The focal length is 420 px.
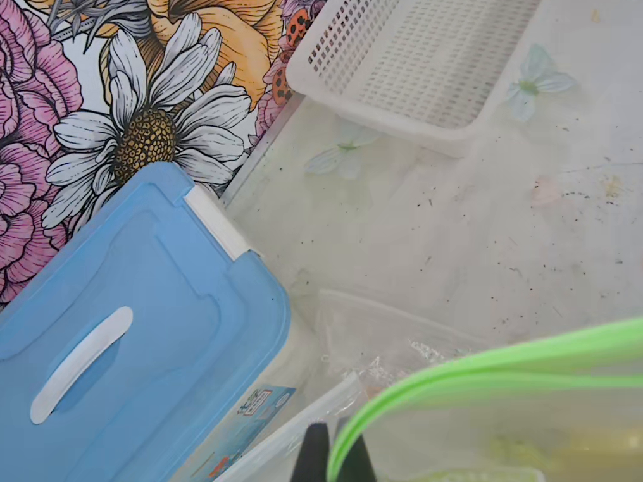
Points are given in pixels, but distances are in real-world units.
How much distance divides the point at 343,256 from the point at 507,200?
0.204 m

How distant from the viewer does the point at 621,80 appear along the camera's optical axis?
0.483 meters

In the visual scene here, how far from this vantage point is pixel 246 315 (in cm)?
34.4

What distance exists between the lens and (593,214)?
44.3 centimetres

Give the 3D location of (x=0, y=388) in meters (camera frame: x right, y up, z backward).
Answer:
(-0.289, -0.123, -0.407)

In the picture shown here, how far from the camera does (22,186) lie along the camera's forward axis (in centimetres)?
45.5

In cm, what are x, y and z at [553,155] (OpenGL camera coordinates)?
(27.1, 9.5, -48.1)

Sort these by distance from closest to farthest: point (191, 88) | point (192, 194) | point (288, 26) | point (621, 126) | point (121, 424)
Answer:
1. point (121, 424)
2. point (192, 194)
3. point (621, 126)
4. point (191, 88)
5. point (288, 26)

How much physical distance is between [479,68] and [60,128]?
1.673ft

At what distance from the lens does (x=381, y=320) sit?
0.488 meters

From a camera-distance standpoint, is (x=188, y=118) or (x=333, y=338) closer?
(x=333, y=338)

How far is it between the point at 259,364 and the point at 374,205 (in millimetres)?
275

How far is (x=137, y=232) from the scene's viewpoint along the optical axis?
42.1 centimetres

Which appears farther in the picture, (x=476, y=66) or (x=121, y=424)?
(x=476, y=66)

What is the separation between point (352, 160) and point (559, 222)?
263mm

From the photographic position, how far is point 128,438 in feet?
1.132

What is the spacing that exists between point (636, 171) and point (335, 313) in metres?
0.362

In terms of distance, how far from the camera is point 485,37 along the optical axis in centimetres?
56.6

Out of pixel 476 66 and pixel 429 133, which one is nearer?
pixel 429 133

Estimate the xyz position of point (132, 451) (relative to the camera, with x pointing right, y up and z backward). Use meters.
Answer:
(-0.142, -0.147, -0.340)

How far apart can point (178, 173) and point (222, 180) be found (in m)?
0.227

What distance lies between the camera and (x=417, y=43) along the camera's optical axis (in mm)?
602

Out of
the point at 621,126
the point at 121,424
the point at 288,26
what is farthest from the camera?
the point at 288,26
